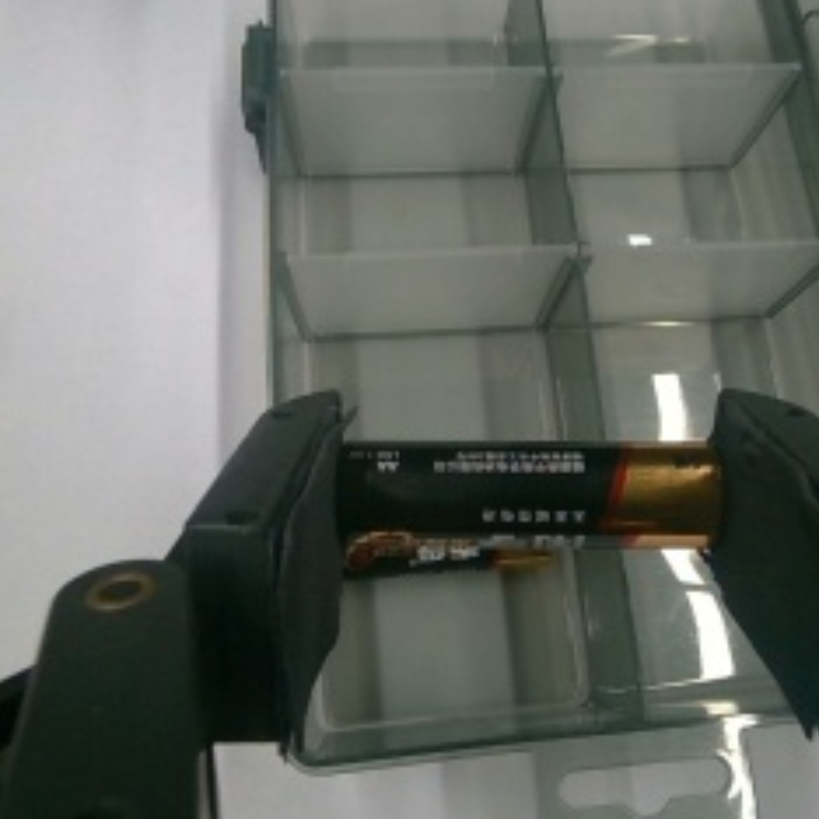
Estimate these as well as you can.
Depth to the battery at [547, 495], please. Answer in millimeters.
Approximately 84 mm
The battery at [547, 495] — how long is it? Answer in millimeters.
Approximately 42 mm
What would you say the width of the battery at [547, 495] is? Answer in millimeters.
Approximately 11 mm
